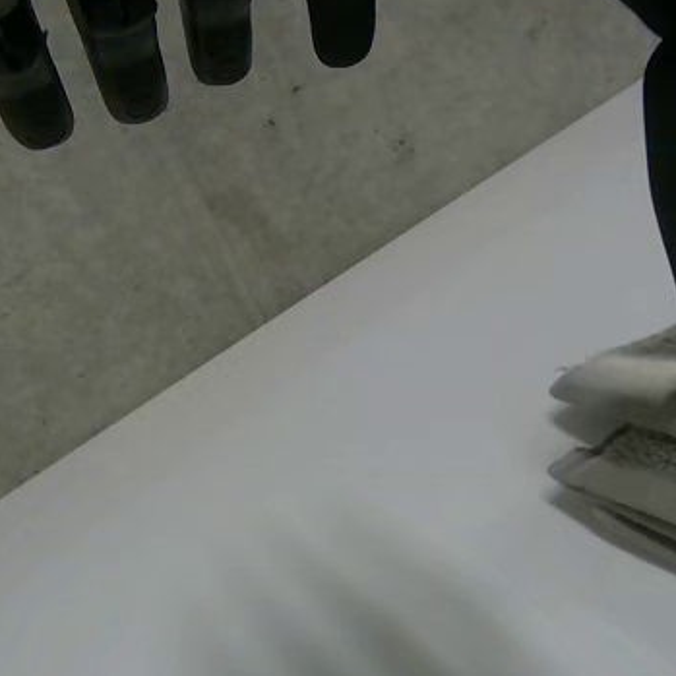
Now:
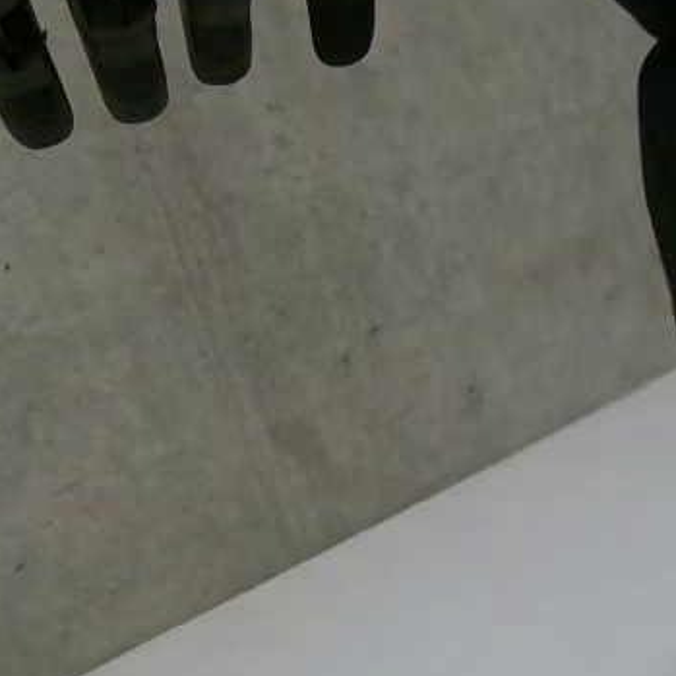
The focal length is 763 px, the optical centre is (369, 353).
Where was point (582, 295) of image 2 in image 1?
[503, 34]
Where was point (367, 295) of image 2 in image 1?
[283, 52]
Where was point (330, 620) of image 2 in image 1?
[292, 362]
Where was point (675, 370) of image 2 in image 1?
[601, 105]
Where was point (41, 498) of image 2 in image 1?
out of view
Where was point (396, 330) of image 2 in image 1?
[318, 87]
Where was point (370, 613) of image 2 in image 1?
[329, 347]
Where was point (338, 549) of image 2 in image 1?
[292, 310]
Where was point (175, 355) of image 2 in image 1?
[96, 134]
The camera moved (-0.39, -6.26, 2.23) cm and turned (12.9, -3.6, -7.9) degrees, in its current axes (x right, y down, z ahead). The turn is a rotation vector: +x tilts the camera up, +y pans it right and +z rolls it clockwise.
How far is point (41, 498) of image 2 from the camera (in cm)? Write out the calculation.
Match in image 1: out of view, so can't triangulate
Depth: about 59.0 cm
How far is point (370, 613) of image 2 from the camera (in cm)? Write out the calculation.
Match in image 1: (329, 347)
Lens distortion: small
With the camera's turn undone = (329, 347) rotated by (-12.9, 3.6, 7.9) degrees = (366, 519)
Shift in y = 519 - 613 = -94 px
Pixels from centre = 519 - 353 = 166 px
Depth = (focal length * move down - pixels from centre * move ahead) / shift = (763 * (-6.26) - 166 * 2.23) / (-94) = (-4776.38 - 370.18) / (-94) = -5146.56 / (-94) = 54.8 cm
